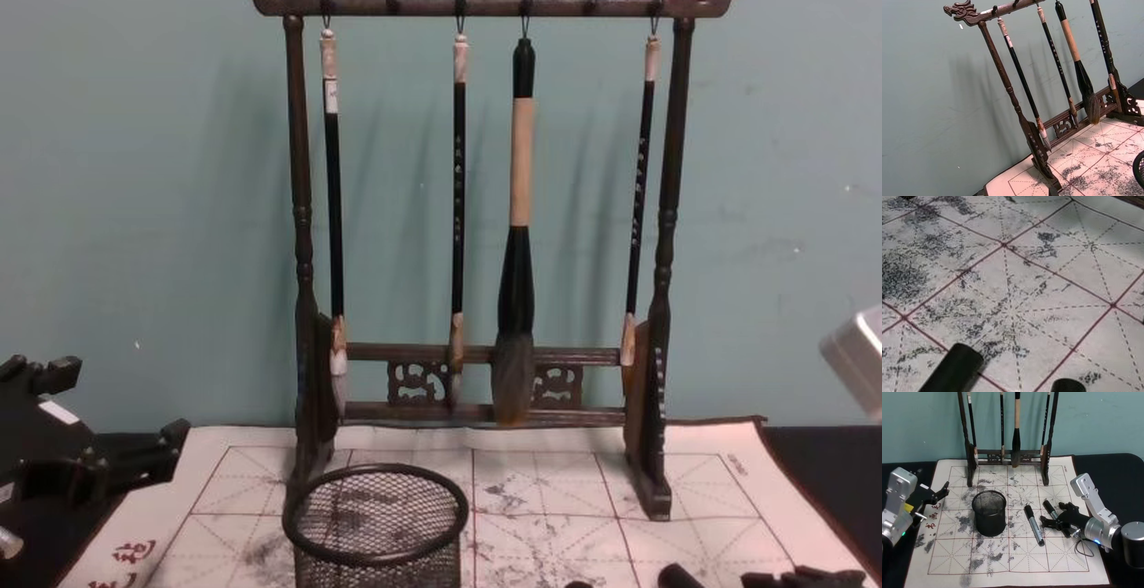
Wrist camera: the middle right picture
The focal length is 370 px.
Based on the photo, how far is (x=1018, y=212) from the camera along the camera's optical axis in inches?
13.36

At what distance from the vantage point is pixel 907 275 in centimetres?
27.4

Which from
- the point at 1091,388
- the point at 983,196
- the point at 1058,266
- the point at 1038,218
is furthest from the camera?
the point at 983,196

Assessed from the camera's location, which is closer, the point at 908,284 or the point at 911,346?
the point at 911,346

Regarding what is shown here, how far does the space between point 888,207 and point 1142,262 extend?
0.224 meters

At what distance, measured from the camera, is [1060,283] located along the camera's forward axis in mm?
270

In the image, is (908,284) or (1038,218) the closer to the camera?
(908,284)

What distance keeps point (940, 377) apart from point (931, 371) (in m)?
0.023

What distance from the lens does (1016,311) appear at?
0.818 ft

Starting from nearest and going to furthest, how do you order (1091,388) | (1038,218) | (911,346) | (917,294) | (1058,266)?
(1091,388), (911,346), (917,294), (1058,266), (1038,218)

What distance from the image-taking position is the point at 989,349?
0.743 feet

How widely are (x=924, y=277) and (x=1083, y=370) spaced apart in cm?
13.3

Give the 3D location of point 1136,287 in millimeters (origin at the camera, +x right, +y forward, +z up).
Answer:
(90, 269, 5)

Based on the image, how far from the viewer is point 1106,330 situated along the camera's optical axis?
0.237 metres

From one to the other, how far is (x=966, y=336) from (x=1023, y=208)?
15.6 centimetres

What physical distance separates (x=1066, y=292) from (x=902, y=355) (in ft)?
0.390

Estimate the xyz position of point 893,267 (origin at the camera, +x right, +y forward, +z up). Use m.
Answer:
(-0.088, 0.280, 0.019)

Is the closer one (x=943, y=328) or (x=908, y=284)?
(x=943, y=328)

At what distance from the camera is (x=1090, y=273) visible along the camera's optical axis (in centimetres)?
28.0

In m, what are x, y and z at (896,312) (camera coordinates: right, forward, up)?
(-0.076, 0.247, -0.013)

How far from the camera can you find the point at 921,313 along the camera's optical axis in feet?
0.811

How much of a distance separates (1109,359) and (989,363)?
7.3 centimetres

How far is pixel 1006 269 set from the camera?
0.920ft
